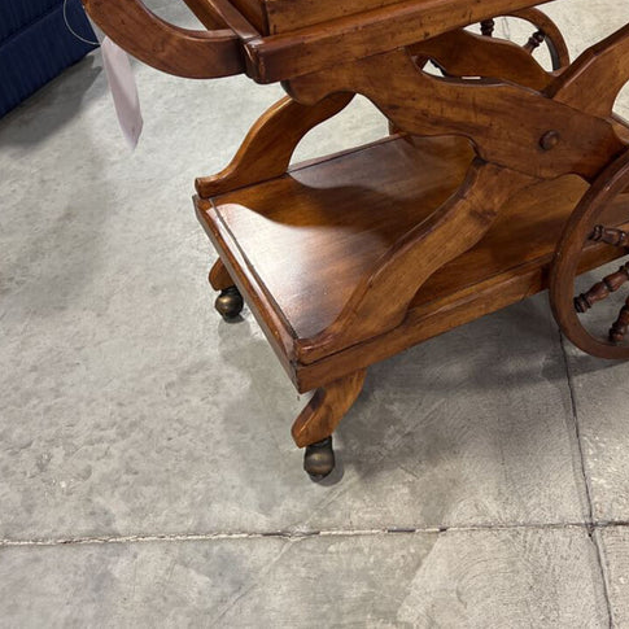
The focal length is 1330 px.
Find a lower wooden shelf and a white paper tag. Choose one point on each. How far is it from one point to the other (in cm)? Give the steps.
Lower wooden shelf: pixel (362, 222), depth ≈ 186.2 cm
White paper tag: pixel (122, 88), depth ≈ 151.1 cm
Gap in the image plane ≈ 30.2 cm
Depth gap = 186.2 − 151.1 = 35.1 cm
Straight-line distance = √(gap in the image plane² + depth gap²) = √(30.2² + 35.1²) = 46.3 cm
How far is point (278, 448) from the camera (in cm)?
180.3
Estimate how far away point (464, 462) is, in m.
1.77
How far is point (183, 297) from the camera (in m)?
2.06
